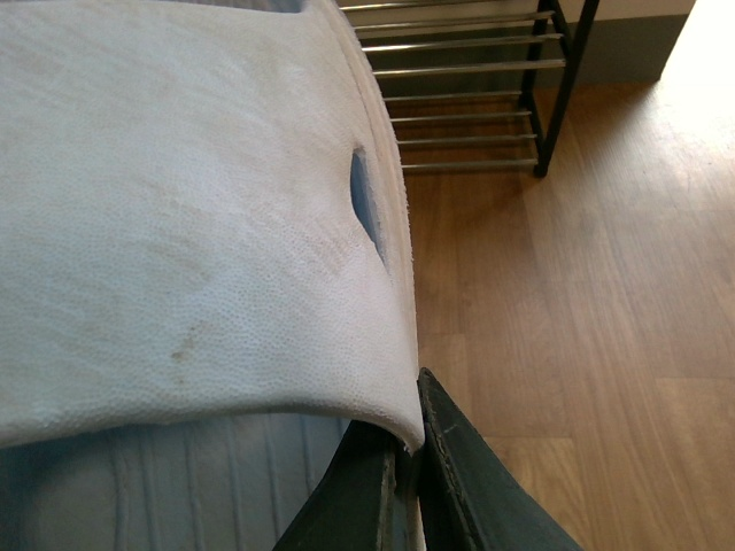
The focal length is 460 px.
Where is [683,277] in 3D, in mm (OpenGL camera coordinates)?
(408, 5, -585)

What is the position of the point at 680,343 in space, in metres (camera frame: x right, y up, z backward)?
(0.372, -0.075, -0.540)

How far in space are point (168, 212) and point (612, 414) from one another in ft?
1.822

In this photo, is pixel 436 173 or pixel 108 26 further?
pixel 436 173

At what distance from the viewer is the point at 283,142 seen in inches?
2.87

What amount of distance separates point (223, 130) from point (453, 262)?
57.6cm

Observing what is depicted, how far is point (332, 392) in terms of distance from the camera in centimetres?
6.2

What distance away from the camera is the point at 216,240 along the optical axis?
0.201 feet

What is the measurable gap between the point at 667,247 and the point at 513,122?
0.318m

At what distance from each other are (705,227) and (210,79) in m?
0.739

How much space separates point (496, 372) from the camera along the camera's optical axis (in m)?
0.538

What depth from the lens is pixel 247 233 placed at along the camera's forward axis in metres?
0.063

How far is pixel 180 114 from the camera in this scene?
6.8 centimetres

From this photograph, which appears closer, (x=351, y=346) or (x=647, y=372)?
(x=351, y=346)

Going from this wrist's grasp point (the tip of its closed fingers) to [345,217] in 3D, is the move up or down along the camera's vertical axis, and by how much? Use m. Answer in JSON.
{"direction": "up", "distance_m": 0.033}

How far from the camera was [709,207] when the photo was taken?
643mm

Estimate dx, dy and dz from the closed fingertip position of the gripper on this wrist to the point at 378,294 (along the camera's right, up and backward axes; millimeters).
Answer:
(-6, 20, 26)

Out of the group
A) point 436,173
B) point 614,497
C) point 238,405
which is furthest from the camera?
point 436,173

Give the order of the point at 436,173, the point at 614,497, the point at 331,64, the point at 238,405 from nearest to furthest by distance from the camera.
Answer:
1. the point at 238,405
2. the point at 331,64
3. the point at 614,497
4. the point at 436,173

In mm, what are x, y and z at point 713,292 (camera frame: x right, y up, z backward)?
(437, -14, -572)

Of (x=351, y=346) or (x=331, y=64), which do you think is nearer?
(x=351, y=346)

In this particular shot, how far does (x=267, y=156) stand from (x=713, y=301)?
66.9 cm

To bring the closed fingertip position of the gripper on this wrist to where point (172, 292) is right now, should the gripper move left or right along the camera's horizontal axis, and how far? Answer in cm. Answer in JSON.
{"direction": "left", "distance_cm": 3.3}

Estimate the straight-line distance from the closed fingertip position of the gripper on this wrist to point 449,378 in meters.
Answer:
0.457

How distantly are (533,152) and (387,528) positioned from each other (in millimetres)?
759

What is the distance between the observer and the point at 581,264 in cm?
60.8

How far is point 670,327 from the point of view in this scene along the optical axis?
21.70 inches
